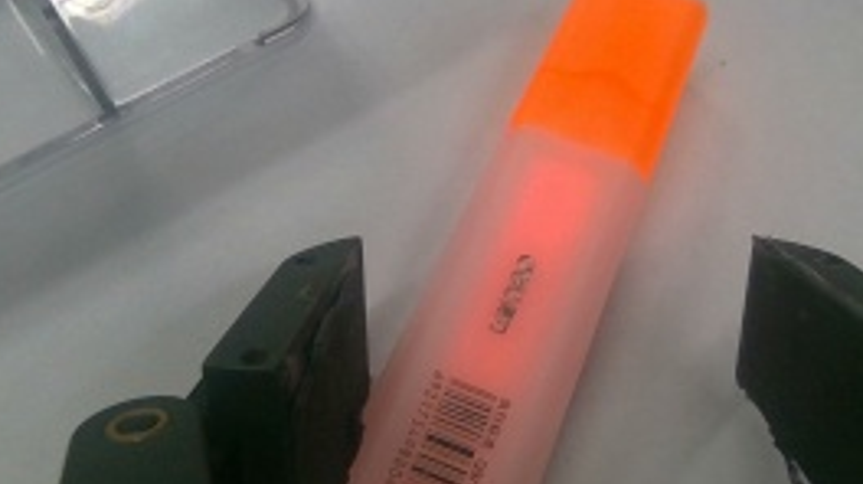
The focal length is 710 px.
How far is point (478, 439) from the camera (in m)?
0.089
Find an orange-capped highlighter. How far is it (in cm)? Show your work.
Location: (475, 384)
Endpoints: (421, 310), (581, 368)
Size in the image = sqrt((581 - 421)^2 + (368 - 310)^2) = 170 px
True size: about 2.3 cm
Depth = focal length * true size / size in the image = 710 * 2.3 / 170 = 9.6 cm
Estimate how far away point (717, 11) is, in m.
0.145
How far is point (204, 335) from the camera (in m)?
0.108
